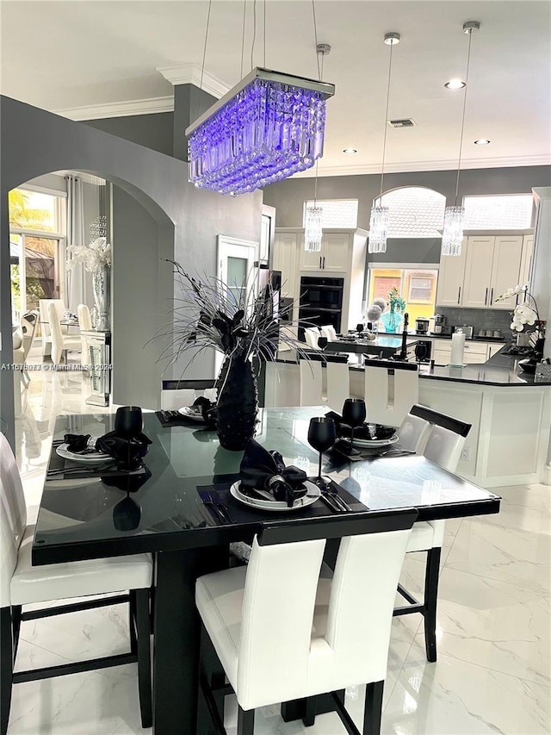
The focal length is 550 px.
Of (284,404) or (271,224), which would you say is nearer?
(284,404)

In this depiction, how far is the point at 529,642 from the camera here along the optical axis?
2488mm

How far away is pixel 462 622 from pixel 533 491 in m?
2.10

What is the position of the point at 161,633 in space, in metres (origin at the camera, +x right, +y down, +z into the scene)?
(-0.37, 0.87, 1.79)

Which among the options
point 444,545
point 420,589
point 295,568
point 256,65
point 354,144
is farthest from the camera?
point 354,144

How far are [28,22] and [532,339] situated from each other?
568 centimetres

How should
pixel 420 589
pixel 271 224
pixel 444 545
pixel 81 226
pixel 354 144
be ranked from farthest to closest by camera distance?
pixel 81 226
pixel 271 224
pixel 354 144
pixel 444 545
pixel 420 589

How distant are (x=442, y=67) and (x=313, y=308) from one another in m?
4.30

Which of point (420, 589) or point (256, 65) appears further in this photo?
point (256, 65)

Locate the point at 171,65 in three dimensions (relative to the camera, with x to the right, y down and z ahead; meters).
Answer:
(-0.93, -2.70, 4.91)

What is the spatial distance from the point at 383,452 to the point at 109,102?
17.6 ft

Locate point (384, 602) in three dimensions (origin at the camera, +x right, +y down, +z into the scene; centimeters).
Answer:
(31, 66, 155)

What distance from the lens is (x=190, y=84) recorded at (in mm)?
5066

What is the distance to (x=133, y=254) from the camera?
19.4 ft

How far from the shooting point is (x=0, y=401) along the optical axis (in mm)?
3531

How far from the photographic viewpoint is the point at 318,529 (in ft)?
4.48

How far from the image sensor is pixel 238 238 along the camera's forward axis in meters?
5.92

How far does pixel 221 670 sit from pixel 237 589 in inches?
14.7

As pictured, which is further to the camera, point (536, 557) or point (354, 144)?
point (354, 144)

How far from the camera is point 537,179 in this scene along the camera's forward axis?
7.66m

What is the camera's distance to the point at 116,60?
4848mm

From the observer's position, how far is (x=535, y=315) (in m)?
5.72

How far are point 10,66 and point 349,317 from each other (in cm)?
539
